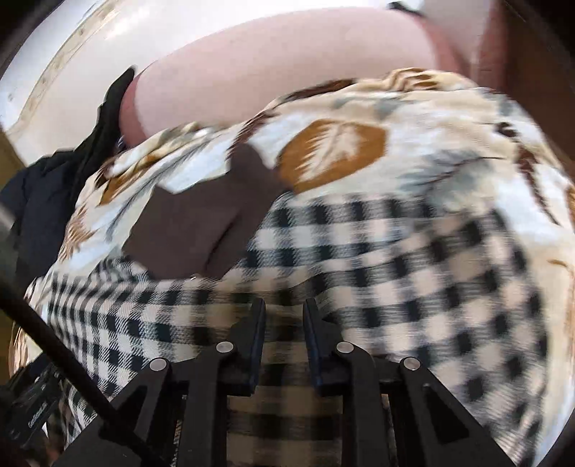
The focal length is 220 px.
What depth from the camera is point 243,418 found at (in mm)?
87

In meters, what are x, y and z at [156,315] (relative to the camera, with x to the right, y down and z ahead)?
(-0.089, 0.049, 0.132)

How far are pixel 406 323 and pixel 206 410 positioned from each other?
10.0cm

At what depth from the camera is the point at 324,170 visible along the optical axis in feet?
0.695

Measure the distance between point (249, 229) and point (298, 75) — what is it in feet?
1.099

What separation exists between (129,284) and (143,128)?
38.7 cm

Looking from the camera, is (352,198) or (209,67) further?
(209,67)

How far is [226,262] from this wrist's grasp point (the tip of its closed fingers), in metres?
0.058

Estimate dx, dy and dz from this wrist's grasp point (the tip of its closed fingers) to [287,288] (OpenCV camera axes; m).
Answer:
(0.002, -0.010, 0.006)

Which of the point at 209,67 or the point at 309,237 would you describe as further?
the point at 209,67

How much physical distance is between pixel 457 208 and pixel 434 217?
0.057 meters

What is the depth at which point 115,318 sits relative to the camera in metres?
0.128

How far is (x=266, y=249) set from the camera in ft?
0.508

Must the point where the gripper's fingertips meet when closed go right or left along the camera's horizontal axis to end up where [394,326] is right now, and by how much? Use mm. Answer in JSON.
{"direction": "right", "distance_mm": 56}

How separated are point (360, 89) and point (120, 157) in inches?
19.09

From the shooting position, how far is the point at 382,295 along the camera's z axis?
11.0cm

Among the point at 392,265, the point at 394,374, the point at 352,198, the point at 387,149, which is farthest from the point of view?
the point at 387,149

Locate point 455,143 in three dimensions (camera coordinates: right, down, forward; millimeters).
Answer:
(208, -124, 184)

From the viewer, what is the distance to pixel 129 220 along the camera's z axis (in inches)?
10.23

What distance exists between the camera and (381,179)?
18.6 centimetres

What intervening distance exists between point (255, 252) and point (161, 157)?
13.13 inches

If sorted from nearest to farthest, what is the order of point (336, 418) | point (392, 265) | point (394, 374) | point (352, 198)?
1. point (394, 374)
2. point (336, 418)
3. point (392, 265)
4. point (352, 198)

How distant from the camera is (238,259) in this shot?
15.8 cm

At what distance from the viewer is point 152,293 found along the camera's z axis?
0.150 meters

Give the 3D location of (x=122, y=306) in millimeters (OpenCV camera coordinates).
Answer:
(-129, 48, 138)

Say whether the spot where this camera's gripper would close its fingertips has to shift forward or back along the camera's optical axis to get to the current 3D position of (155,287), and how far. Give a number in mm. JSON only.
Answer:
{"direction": "forward", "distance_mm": 28}

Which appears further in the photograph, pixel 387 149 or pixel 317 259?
pixel 387 149
